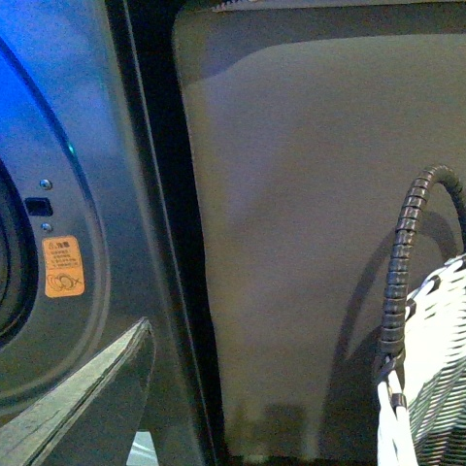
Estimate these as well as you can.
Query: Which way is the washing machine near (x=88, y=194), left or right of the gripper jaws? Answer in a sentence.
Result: From the hand's current position, the washing machine near (x=88, y=194) is to the left.
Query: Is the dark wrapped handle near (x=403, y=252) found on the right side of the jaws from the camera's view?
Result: yes
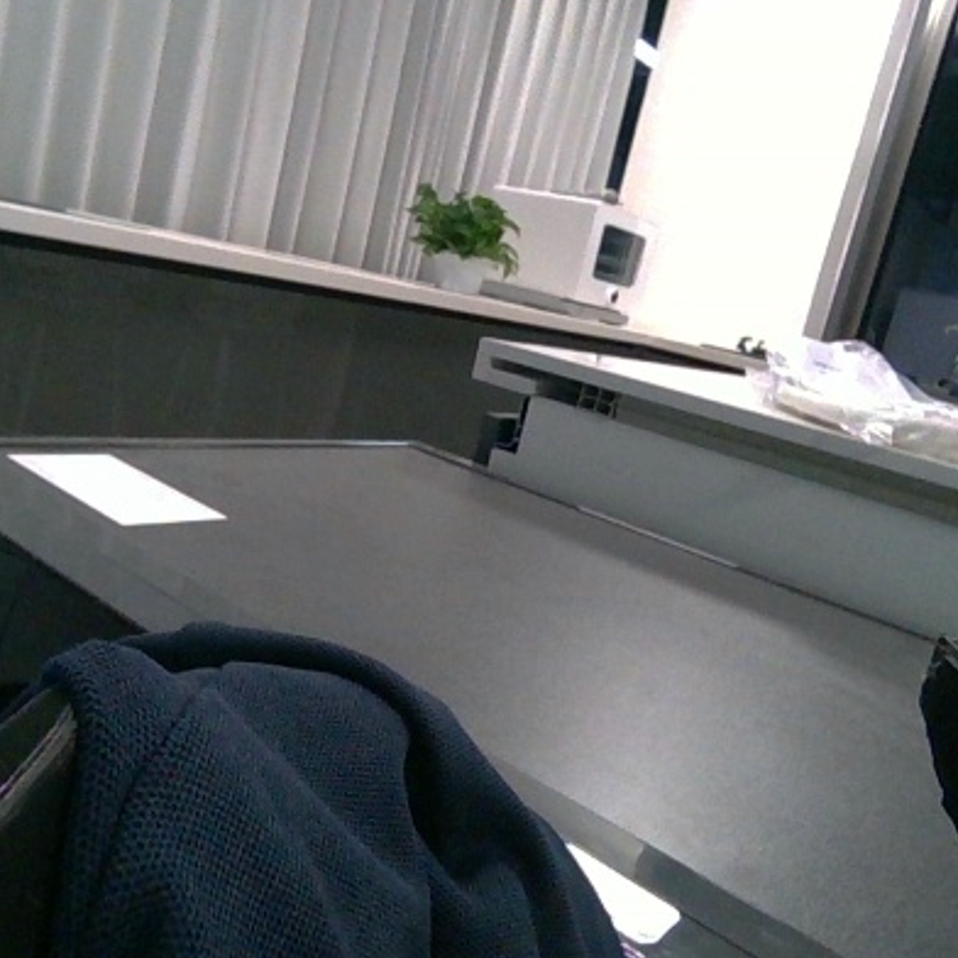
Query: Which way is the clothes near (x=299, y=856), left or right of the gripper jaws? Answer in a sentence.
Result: From the hand's current position, the clothes near (x=299, y=856) is to the left.
